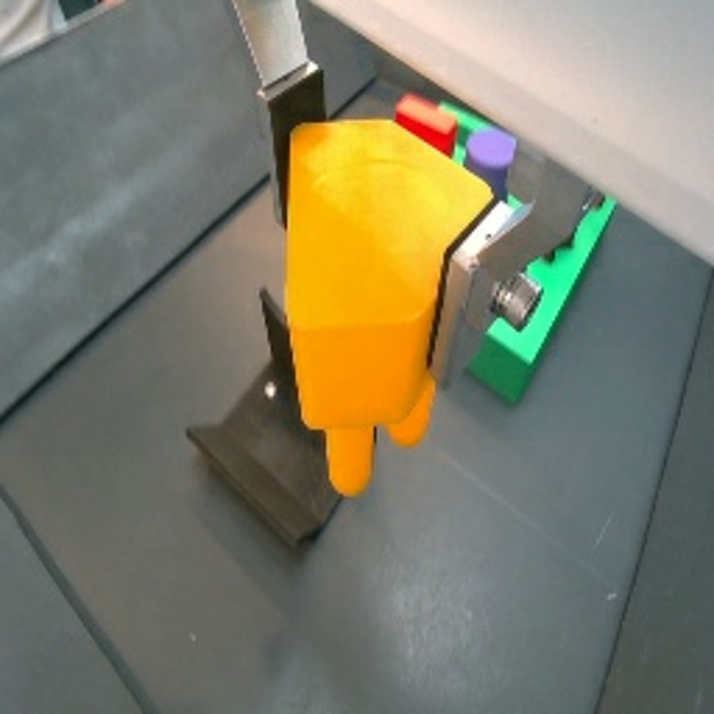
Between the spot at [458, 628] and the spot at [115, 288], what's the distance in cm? 41.5 cm
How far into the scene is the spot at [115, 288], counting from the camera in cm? 46.3 cm
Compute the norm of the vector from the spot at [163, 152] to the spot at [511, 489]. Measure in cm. 46.1 cm
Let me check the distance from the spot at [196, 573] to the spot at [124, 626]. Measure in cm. 5.6 cm
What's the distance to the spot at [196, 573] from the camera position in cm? 33.6 cm
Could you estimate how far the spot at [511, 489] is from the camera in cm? 36.2 cm
